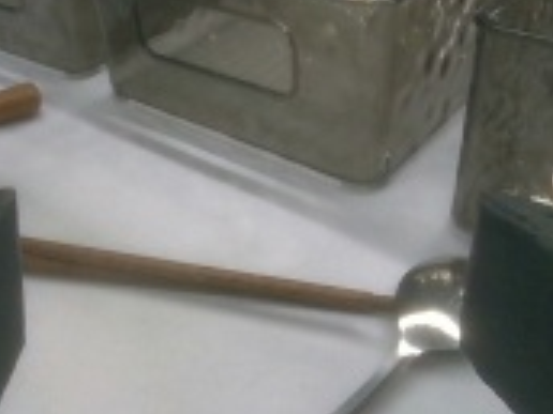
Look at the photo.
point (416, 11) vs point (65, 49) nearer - Point (416, 11).
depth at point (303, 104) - 26 cm.
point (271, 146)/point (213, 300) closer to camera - Point (213, 300).
